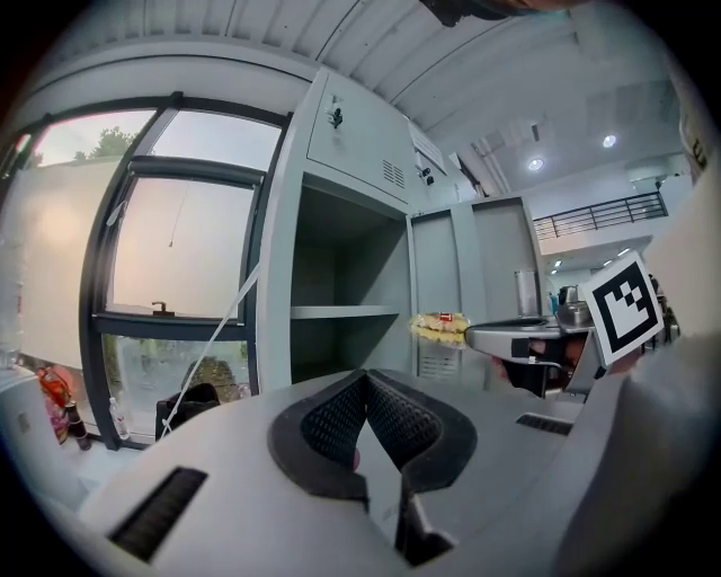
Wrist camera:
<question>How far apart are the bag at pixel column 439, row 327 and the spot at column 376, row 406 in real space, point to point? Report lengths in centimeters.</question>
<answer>Around 14.1 cm</answer>
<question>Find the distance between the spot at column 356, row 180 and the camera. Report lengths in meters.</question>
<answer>Around 0.289 m</answer>
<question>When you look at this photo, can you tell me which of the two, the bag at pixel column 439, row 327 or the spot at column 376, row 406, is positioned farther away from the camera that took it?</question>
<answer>The bag at pixel column 439, row 327</answer>
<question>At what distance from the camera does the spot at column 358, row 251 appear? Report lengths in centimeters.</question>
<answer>Around 55.7 cm</answer>
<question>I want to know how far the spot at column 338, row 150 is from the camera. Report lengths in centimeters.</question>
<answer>Around 27.1 cm</answer>
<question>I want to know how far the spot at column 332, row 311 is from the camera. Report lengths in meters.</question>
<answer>Around 0.295 m</answer>
